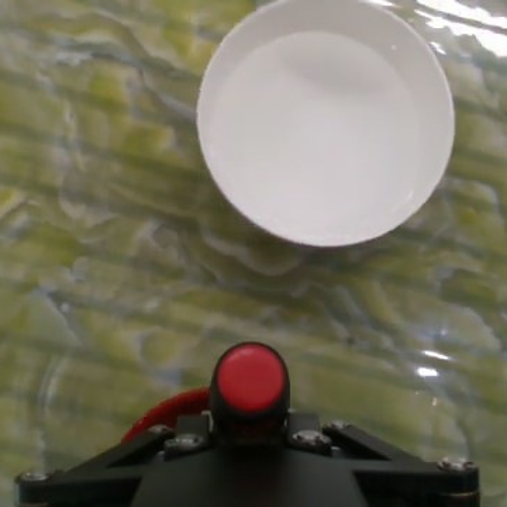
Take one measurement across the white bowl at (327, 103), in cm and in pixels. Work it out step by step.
Actual size ~ 18.2 cm
Edges: (197, 123), (452, 123)
Size in pixels = 452 - 197 = 255 px
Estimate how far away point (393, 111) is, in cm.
49.9
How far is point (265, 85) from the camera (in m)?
0.498
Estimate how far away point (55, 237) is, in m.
0.515
